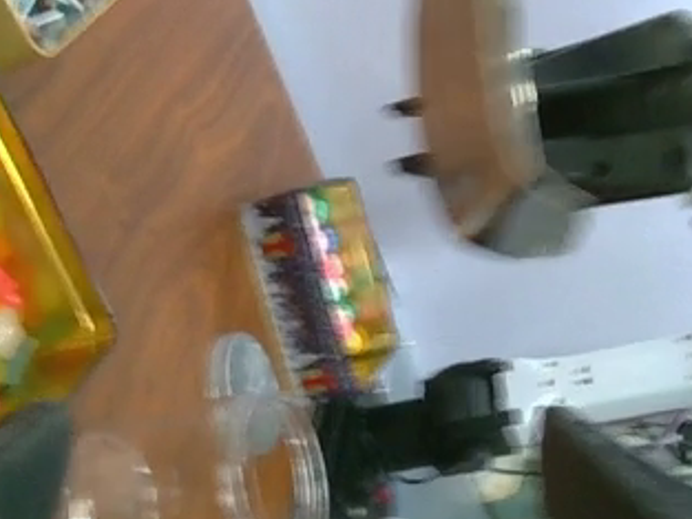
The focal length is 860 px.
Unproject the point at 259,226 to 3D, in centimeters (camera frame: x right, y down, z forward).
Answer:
(-6.7, -2.5, 66.8)

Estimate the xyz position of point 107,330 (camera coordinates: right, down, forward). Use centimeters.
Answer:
(-10.3, 3.0, 37.0)

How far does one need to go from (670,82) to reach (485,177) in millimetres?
108

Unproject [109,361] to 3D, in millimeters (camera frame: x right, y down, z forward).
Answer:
(-126, 54, 458)

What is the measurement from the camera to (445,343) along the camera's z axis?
1.089 m

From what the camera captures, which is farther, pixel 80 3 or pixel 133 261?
pixel 133 261

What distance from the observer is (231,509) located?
387mm

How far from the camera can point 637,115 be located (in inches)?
14.20

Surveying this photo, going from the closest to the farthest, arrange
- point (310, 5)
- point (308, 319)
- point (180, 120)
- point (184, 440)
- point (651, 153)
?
point (651, 153)
point (184, 440)
point (180, 120)
point (308, 319)
point (310, 5)

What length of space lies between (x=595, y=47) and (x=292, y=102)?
0.616 m

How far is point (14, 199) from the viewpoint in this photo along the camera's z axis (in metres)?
0.354

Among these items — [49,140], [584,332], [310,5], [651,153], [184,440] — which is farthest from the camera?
[584,332]

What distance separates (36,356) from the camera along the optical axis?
37.5cm

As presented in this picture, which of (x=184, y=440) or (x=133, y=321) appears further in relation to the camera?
(x=133, y=321)

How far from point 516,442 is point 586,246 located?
1.189 ft

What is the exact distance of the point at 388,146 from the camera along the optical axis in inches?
37.67

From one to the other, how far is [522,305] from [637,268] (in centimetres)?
14.1

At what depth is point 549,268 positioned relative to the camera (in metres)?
1.015

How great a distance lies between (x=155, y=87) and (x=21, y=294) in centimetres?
26.1

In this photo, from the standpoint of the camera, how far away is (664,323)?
3.392ft

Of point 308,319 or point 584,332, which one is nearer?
point 308,319

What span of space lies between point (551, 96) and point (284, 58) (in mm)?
598

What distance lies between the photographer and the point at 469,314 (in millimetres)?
1063
